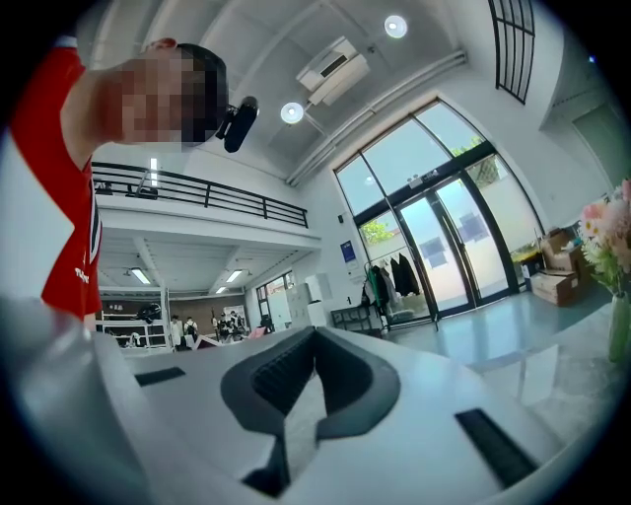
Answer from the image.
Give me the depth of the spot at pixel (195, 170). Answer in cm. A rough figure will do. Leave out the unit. 264
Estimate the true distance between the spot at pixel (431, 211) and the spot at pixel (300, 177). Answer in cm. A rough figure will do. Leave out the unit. 358
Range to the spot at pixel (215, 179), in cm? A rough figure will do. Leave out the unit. 290
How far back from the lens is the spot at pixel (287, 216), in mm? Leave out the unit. 3754
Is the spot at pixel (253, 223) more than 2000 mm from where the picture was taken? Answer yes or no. Yes.
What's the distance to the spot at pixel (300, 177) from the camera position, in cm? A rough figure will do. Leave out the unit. 418
